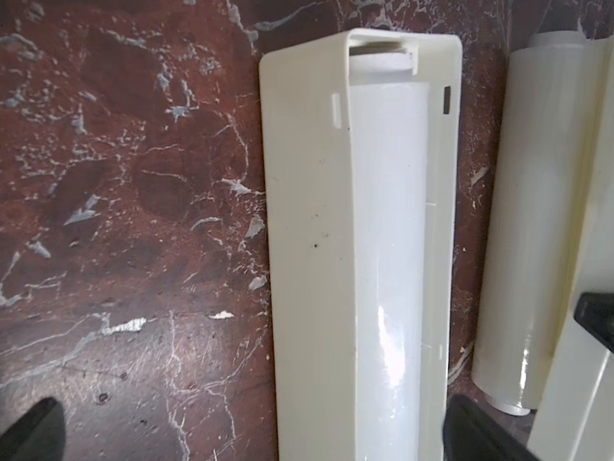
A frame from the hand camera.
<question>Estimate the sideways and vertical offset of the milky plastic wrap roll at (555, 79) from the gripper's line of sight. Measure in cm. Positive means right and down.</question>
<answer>(+25.5, -1.4)</answer>
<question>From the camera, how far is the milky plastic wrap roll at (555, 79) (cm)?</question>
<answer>33.4</answer>
